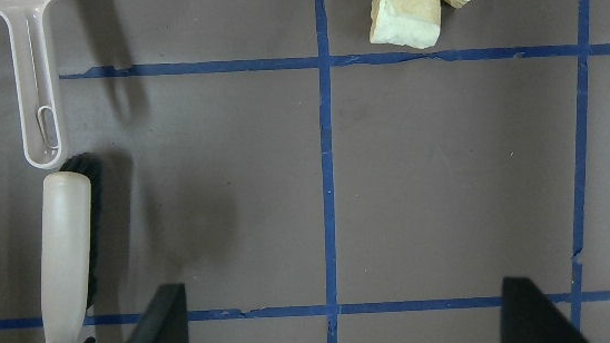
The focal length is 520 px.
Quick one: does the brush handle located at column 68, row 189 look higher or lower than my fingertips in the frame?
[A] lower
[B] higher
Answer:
B
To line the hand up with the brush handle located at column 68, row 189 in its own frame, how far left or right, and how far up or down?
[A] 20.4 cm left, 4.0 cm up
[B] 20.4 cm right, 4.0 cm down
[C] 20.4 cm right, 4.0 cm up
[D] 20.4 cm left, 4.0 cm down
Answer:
D
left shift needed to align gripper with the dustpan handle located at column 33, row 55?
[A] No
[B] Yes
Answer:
B
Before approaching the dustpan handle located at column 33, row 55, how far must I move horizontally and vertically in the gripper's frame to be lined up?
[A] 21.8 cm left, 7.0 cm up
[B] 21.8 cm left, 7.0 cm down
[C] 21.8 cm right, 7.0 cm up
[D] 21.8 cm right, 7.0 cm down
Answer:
A
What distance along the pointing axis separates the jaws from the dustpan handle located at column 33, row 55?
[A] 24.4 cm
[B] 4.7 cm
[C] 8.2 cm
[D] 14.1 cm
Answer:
A
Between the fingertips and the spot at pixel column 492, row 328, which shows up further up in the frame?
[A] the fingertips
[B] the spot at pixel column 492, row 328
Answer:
A
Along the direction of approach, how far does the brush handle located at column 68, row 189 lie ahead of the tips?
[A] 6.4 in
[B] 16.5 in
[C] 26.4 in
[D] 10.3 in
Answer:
D
